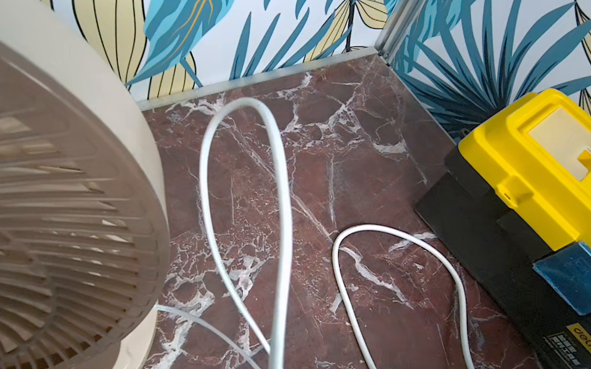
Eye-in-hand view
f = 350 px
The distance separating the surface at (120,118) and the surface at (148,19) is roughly 36.7 cm.
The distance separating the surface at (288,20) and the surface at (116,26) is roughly 27.1 cm.
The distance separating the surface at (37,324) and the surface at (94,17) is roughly 35.6 cm.
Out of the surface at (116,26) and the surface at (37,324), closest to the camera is the surface at (37,324).
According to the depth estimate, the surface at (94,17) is 39.9 cm from the camera.
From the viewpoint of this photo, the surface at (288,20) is 58.4 cm away.
